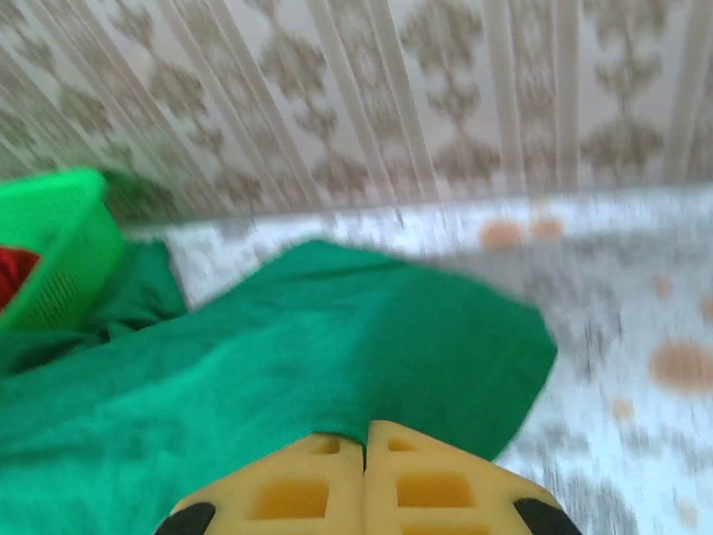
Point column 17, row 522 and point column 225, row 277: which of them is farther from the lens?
Point column 225, row 277.

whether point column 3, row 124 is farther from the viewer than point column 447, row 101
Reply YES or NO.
YES.

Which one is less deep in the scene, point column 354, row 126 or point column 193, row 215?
Point column 354, row 126.

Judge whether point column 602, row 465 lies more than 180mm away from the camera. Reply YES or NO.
YES.

